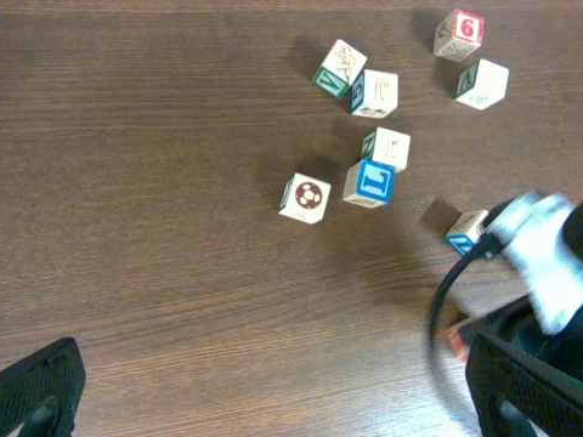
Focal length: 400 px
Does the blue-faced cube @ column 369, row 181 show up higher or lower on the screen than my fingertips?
higher

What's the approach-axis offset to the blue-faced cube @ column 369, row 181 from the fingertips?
roughly 22.8 cm

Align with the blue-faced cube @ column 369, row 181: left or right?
right

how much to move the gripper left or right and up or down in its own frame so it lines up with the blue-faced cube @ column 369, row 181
7.4 cm right, then 4.0 cm down

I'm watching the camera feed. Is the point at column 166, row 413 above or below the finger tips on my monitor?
below

